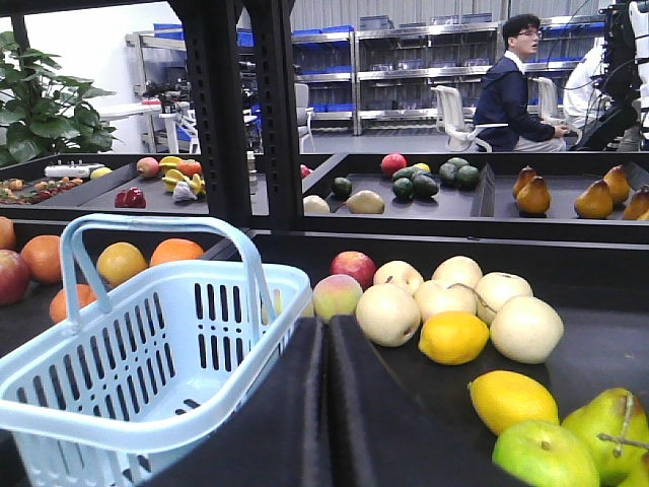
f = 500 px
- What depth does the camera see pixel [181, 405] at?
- Roughly 57.7 cm.
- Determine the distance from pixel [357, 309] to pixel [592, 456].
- Close to 33.8 cm.
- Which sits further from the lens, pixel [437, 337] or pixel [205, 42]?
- The farther one is pixel [205, 42].
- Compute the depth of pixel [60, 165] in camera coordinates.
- It's about 182.4 cm away.
